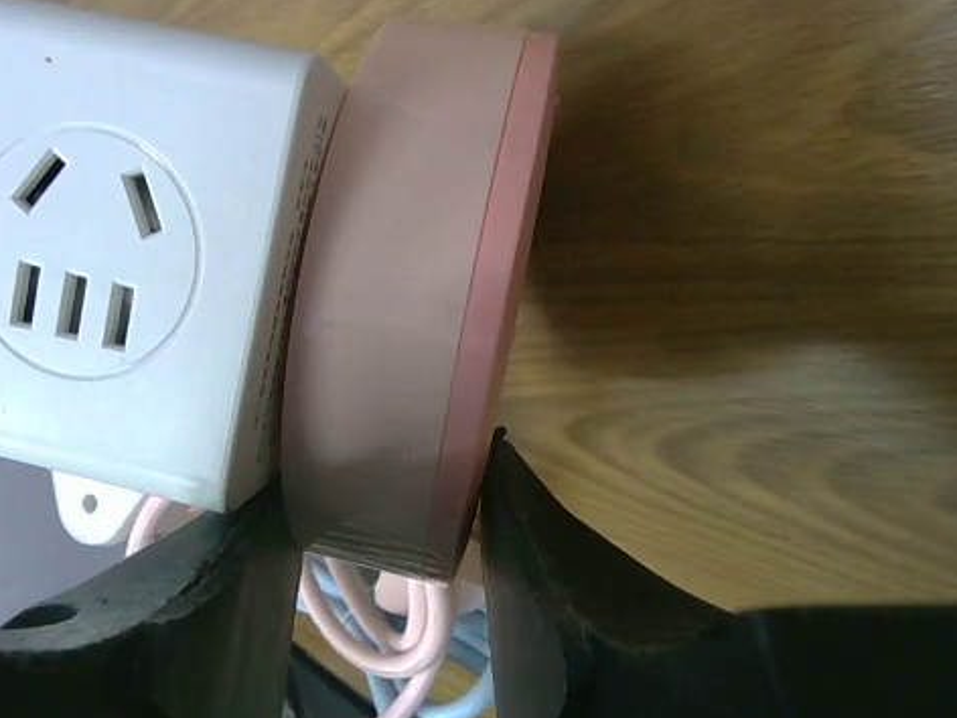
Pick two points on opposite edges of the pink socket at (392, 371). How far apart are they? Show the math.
Actual size ≈ 8.0 cm
Edges: (356, 560), (458, 30)
Size in the image = √((458 - 356)² + (560 - 30)²) = 540 px
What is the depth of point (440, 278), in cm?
10.4
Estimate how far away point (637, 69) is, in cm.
15.4
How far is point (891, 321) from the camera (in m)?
0.13
